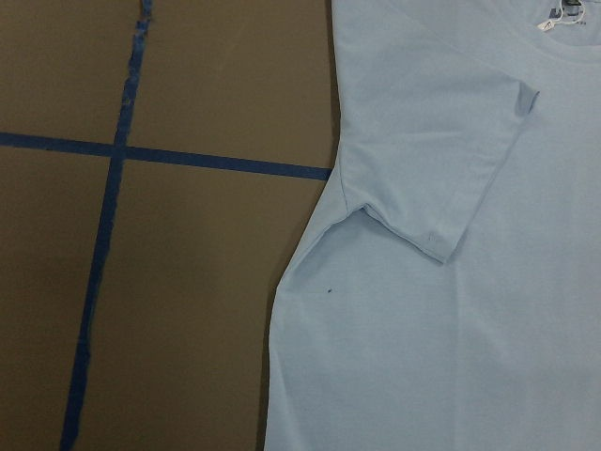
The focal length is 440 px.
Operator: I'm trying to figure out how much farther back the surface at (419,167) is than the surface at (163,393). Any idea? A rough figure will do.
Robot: 65 millimeters
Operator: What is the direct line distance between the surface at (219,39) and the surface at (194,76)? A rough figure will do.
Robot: 40 millimeters
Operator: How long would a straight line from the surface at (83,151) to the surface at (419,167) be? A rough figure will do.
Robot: 257 millimeters
